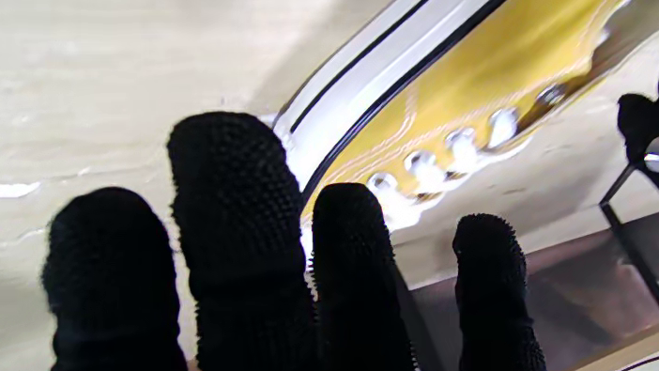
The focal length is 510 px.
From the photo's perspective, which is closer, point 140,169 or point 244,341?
point 244,341

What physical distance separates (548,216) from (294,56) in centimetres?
43.4

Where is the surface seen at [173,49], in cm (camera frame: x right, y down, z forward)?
(-5.1, -4.5, 17.7)

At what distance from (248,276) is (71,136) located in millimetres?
150

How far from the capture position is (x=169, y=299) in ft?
0.270

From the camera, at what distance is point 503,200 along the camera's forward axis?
43.5 cm

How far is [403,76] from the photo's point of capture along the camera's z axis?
0.192 metres

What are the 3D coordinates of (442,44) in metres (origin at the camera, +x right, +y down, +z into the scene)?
(0.041, -0.050, 0.184)

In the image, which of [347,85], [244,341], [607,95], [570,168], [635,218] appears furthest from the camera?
[635,218]

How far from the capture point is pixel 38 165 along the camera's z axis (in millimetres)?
200

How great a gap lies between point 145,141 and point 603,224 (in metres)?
0.669

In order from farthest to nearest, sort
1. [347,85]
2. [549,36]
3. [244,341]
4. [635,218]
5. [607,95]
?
1. [635,218]
2. [607,95]
3. [347,85]
4. [549,36]
5. [244,341]

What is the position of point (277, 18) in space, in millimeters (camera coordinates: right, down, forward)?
(-17, -57, 182)

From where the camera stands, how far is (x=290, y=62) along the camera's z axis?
0.664 ft

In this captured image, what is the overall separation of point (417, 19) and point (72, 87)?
0.119 meters

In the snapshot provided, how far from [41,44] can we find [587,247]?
747 millimetres

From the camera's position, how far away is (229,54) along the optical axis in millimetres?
187

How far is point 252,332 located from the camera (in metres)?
0.072

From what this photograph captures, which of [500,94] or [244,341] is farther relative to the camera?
[500,94]

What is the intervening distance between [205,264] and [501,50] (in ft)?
0.453

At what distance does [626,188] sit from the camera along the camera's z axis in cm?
56.4

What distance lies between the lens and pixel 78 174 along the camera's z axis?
0.212 m

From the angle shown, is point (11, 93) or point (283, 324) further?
point (11, 93)
